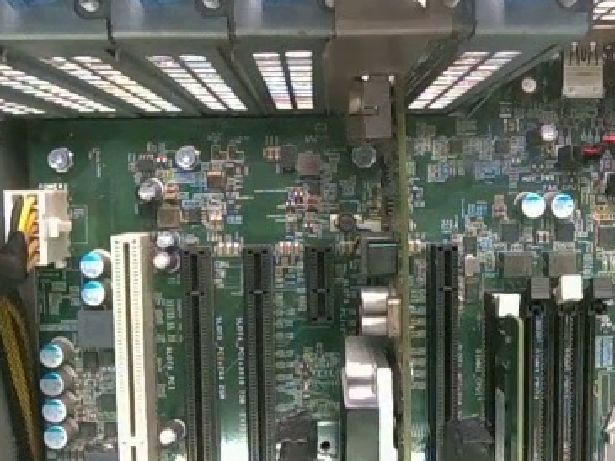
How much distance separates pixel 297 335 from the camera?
0.225 m

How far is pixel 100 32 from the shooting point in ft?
0.375

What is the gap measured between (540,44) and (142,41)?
71 mm

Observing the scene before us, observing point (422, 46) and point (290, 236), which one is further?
point (290, 236)

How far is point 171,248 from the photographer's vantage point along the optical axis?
0.711 feet

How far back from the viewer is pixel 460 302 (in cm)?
22.2

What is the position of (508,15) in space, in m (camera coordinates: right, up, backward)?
(0.034, 0.037, -0.112)

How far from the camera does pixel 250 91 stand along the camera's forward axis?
0.172 metres

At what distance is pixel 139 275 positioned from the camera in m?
0.212

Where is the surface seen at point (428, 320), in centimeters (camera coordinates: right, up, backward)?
(4.1, -3.0, -22.1)

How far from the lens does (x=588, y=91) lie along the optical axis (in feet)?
0.672

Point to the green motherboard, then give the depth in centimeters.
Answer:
(597, 281), 20.5 centimeters

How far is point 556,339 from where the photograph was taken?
0.220 metres

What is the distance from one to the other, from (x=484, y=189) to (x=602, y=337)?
6.6cm

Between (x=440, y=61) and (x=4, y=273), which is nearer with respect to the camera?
(x=440, y=61)

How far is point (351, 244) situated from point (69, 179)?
0.096 meters

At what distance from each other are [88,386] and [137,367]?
0.023 meters
